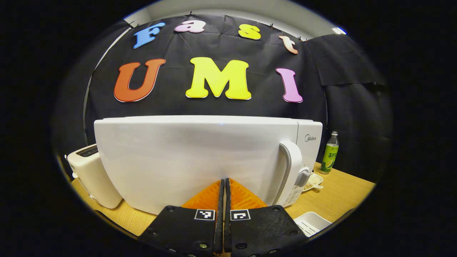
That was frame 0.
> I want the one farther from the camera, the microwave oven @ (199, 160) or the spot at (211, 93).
The spot at (211, 93).
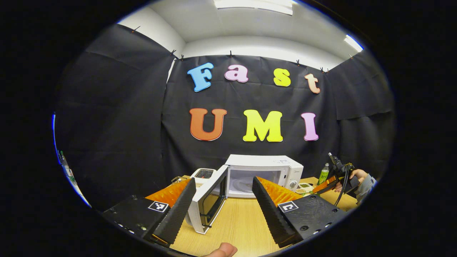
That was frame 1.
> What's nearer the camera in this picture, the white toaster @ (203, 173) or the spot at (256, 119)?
The white toaster @ (203, 173).
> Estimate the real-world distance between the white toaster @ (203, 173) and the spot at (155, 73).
38 inches.
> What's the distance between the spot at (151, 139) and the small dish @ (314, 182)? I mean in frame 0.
18 inches.
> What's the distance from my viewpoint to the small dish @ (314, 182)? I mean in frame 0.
10 inches.
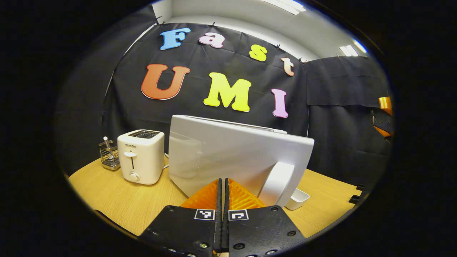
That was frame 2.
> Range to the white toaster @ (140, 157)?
9 inches.
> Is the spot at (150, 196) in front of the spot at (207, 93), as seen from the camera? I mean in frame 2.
Yes.
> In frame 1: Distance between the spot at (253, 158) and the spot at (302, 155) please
21 inches.
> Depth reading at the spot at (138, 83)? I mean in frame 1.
24 inches.
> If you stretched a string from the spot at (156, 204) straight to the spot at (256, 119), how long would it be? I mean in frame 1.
36 inches.
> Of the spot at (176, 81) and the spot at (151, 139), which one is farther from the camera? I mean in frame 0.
The spot at (176, 81).
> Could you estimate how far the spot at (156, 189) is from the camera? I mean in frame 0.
5 inches.
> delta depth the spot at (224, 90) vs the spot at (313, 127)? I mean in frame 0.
16 inches.
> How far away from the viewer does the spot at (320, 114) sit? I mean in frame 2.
33 inches.
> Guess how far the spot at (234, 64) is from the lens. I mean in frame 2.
29 inches.
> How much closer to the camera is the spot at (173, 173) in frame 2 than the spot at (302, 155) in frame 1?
21 inches.
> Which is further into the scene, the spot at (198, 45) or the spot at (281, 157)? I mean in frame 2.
The spot at (198, 45).
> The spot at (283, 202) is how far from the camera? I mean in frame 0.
5 inches.
